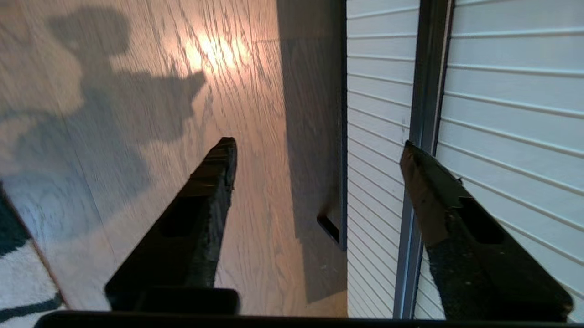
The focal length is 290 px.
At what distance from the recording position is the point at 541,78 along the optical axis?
0.176 m

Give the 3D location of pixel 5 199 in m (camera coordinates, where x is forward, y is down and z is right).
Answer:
(0.380, 0.045, -0.378)

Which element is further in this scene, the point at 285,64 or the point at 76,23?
the point at 285,64

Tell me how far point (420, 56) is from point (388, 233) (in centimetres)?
21.2

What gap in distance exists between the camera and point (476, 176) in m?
0.231

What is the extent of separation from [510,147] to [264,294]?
53.6cm

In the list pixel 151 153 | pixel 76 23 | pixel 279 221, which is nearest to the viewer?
pixel 76 23

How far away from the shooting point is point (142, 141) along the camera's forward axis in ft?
1.381

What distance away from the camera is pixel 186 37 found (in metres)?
0.397

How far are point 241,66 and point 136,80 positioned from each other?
145 mm

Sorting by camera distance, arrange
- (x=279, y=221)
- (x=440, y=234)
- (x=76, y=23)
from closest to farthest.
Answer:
(x=440, y=234) < (x=76, y=23) < (x=279, y=221)

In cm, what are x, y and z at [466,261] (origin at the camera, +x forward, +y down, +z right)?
(8.2, 2.7, 4.9)

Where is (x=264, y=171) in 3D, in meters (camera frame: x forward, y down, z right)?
(0.510, 0.011, -0.050)

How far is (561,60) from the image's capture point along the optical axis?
0.166 meters

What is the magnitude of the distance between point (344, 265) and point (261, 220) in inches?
9.78

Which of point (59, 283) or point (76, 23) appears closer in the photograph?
point (76, 23)

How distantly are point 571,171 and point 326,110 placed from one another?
1.221ft

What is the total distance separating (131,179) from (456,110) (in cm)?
42.7

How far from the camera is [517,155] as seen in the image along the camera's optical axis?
0.199 m

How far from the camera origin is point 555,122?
0.175 metres

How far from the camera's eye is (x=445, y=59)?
0.750 ft

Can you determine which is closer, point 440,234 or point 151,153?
point 440,234

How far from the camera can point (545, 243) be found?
194 mm
